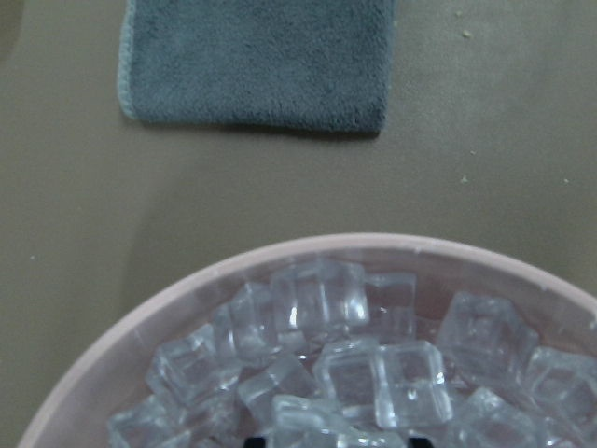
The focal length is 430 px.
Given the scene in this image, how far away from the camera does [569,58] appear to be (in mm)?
203

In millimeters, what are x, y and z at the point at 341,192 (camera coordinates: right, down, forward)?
(20, -14, 205)

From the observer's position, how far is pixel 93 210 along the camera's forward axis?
0.690 feet

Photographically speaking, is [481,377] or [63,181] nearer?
[481,377]

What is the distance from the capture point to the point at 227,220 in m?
0.207

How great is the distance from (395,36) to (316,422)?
6.78 inches

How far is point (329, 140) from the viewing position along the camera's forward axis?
0.676 feet

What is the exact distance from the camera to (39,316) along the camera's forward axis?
0.689 feet

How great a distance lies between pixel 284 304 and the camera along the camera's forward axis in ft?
0.471

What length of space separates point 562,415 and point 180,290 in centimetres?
12.1

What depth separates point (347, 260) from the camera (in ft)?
0.428

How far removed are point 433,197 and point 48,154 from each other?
0.618 ft

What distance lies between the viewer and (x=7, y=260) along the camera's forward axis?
0.211m

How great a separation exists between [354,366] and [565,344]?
0.212 ft

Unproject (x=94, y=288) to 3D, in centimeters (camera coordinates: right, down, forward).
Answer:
(-9.9, 3.2, 20.9)

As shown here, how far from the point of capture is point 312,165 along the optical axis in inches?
8.12

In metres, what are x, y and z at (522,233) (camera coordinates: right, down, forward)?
(0.105, 0.005, 0.202)

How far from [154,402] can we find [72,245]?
10.3 cm

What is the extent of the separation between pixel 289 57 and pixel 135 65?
7.1cm

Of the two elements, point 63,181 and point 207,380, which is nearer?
point 207,380

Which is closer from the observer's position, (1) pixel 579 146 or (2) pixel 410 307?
(2) pixel 410 307
